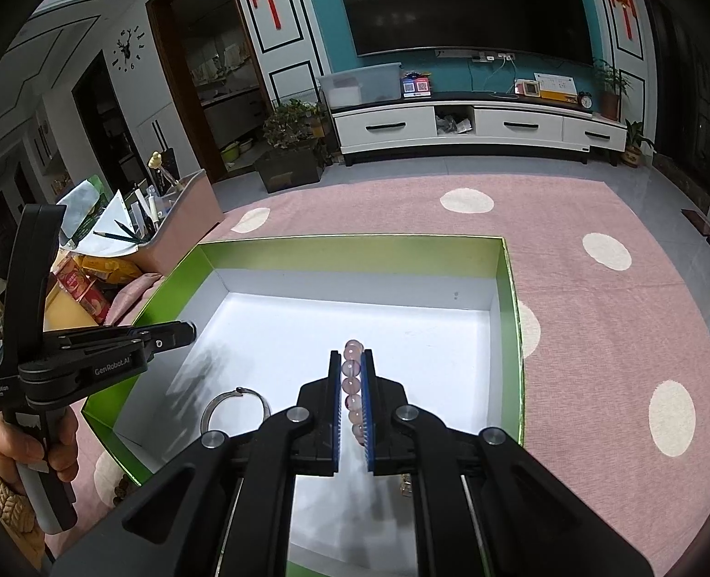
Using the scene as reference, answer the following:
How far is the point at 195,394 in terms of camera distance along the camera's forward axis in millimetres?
210

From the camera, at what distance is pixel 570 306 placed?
19.3cm

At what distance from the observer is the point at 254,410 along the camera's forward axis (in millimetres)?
191

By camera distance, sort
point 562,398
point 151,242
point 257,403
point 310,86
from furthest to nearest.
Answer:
point 310,86, point 151,242, point 257,403, point 562,398

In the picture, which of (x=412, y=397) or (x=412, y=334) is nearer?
(x=412, y=397)

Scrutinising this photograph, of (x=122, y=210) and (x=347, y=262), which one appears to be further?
(x=122, y=210)

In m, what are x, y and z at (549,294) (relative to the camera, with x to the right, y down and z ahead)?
(0.174, 0.006, 0.208)

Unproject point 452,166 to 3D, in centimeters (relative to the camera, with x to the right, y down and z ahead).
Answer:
(55.9, -70.3, 144.6)

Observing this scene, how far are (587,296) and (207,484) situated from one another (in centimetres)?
28.9

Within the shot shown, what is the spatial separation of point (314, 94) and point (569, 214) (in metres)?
1.91

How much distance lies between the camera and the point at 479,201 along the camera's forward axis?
0.33 metres

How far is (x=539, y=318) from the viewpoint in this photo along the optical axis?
0.642 feet

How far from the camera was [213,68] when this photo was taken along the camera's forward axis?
8.642 ft

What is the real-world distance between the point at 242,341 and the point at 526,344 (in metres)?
0.24

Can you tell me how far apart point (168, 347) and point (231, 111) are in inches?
136.08

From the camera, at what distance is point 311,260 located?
22.4 centimetres

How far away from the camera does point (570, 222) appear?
26.8 centimetres
